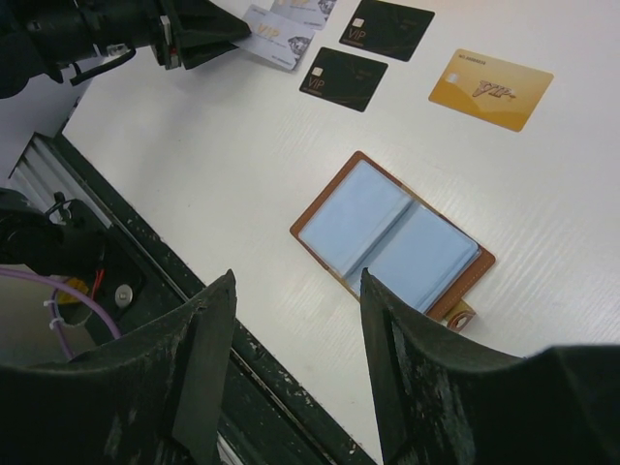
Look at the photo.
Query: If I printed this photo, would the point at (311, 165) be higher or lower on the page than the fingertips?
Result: higher
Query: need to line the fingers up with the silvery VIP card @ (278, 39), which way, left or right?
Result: left
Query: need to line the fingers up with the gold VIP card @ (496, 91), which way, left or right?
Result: right
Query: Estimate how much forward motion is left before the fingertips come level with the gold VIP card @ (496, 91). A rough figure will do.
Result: approximately 9 inches
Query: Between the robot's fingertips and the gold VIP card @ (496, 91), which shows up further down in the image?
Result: the robot's fingertips
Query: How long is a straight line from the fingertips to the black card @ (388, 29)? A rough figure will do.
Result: approximately 13 inches
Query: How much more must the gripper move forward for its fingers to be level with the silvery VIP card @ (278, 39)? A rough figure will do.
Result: approximately 15 inches
